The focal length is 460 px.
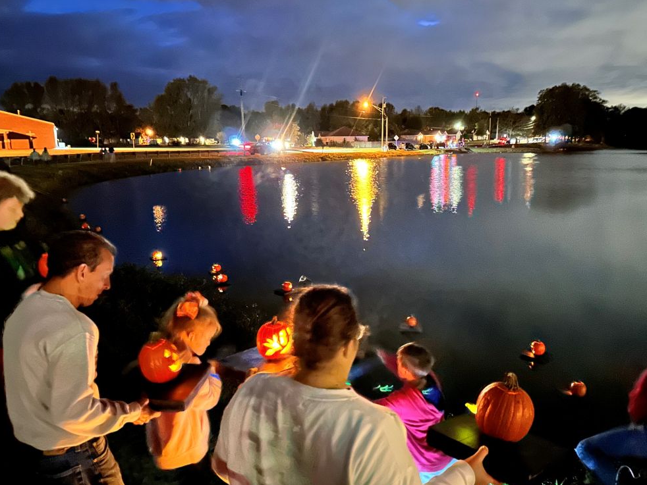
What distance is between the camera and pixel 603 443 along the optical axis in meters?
5.57

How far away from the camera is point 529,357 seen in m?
9.58

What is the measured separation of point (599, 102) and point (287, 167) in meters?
32.0

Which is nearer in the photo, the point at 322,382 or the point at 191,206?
the point at 322,382

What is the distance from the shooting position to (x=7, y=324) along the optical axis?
2641 mm

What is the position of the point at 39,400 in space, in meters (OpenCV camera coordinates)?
(-1.58, 0.88, 2.59)

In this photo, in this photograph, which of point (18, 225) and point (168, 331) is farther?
point (18, 225)

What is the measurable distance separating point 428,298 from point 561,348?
3548 mm

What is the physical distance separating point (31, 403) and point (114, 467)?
775 millimetres

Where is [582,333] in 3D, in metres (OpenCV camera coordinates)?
(6.27, 2.22, 10.99)

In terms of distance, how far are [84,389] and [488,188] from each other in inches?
1437

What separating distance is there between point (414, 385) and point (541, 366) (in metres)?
6.39

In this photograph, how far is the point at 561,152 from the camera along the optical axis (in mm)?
68417

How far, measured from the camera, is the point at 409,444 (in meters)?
4.06

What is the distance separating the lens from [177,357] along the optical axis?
11.8ft

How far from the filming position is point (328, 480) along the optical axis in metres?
1.48

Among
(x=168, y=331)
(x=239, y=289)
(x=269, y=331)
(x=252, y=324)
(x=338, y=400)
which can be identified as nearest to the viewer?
(x=338, y=400)

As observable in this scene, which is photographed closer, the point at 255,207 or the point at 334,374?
the point at 334,374

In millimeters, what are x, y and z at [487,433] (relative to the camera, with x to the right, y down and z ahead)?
(832, 967, 2286)

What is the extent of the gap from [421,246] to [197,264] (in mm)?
8289

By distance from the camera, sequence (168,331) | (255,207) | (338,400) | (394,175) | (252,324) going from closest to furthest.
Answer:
(338,400), (168,331), (252,324), (255,207), (394,175)

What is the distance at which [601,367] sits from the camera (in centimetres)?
941

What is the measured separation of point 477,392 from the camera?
27.5 feet
